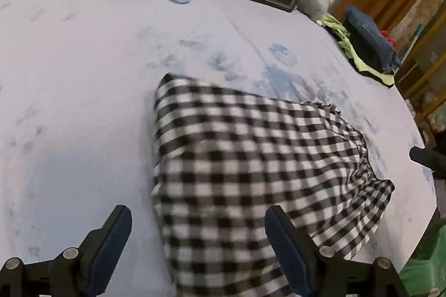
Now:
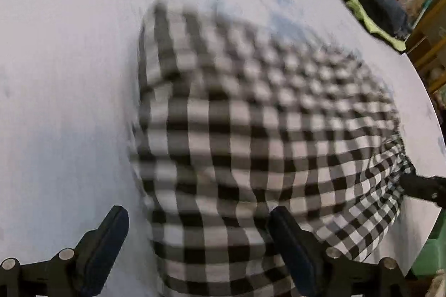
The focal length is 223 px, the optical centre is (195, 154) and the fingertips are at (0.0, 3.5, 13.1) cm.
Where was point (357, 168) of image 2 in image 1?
[328, 194]
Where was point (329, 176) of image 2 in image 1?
[305, 204]
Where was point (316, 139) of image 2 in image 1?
[290, 178]
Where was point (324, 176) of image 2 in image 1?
[301, 204]
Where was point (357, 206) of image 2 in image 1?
[333, 227]
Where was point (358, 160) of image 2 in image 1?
[328, 188]
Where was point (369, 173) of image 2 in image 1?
[343, 198]
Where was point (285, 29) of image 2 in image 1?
[277, 80]
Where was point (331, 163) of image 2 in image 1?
[306, 194]
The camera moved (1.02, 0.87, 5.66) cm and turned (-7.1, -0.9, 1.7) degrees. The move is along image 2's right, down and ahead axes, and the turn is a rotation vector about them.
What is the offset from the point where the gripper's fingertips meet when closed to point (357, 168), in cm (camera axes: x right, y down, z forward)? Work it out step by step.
Same point in image 1: (328, 194)
Lens distortion: too large to triangulate
Depth ≈ 14.3 cm
Right of the camera ≈ 12.9 cm
Down from the camera ≈ 1.1 cm
From the fingertips = (right, down, depth) − fingertips = (12.9, 1.1, 14.3) − (0.0, 3.5, 13.1) = (12.9, -2.4, 1.2) cm
Is that point where the fingertips would close? no
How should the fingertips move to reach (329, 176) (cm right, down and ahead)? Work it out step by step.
Same point in image 1: (305, 204)
Lens distortion: too large to triangulate
Depth ≈ 13.7 cm
Right of the camera ≈ 9.5 cm
Down from the camera ≈ 1.6 cm
From the fingertips = (right, down, depth) − fingertips = (9.5, 1.6, 13.7) − (0.0, 3.5, 13.1) = (9.5, -1.9, 0.6) cm
Is that point where the fingertips would close? no
